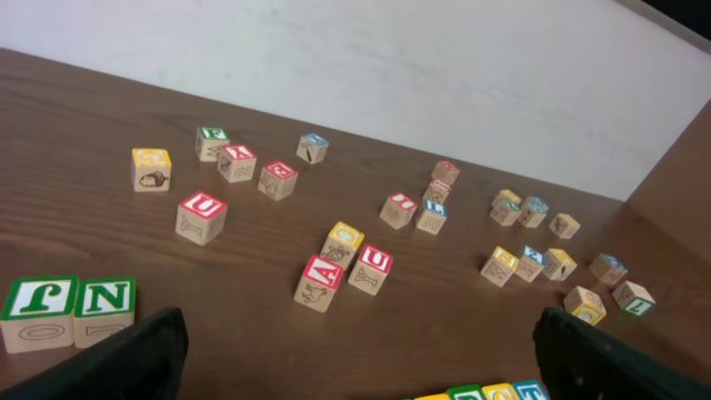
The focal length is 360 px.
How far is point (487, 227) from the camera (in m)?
0.543
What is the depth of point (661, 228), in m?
0.878
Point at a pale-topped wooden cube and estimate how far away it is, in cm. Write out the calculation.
Location: (151, 166)
Opposite edges: (151, 149), (151, 191)
Span in pixels = 191 - 149 = 42 px
Actual span ~ 4.1 cm
Depth = focal length * actual span / span in pixels = 360 * 4.1 / 42 = 35.1 cm
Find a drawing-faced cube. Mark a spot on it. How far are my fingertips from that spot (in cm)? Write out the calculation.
Where the fingertips would meet: at (354, 328), depth ~ 9.5 cm
Drawing-faced cube: at (398, 209), depth ~ 43.7 cm
Ahead = object depth - fingertip depth = 43.7 - 9.5 = 34.2 cm
Right of the fingertips ~ 5.0 cm
Down from the fingertips ~ -2.3 cm
Total distance = sqrt(ahead**2 + right**2 + down**2) = sqrt(34.2**2 + 5.0**2 + (-2.3)**2) = 34.6 cm
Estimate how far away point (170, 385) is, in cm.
8.8
